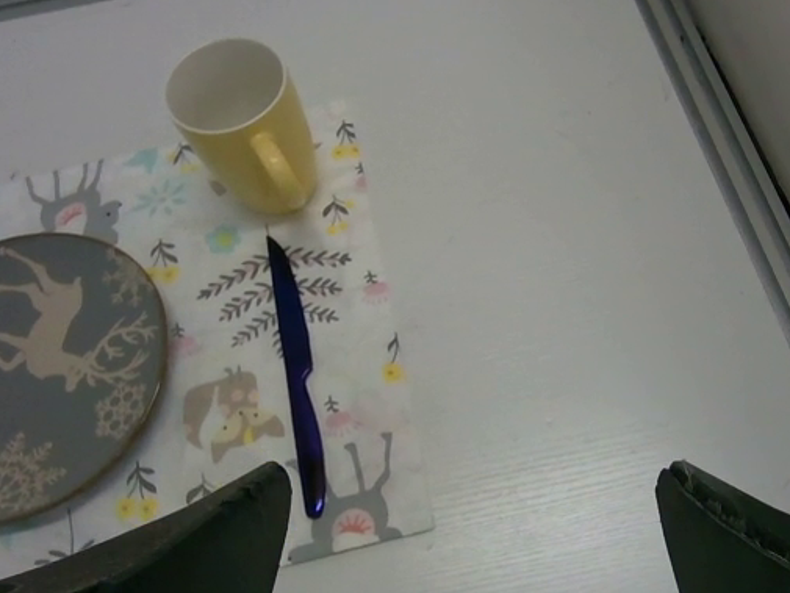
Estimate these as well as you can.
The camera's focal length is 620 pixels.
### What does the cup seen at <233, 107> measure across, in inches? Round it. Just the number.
3

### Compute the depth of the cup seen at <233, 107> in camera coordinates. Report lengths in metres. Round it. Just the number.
0.43

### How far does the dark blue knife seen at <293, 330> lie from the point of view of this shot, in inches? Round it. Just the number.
17

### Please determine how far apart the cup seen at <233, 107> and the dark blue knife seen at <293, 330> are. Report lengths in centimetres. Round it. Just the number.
16

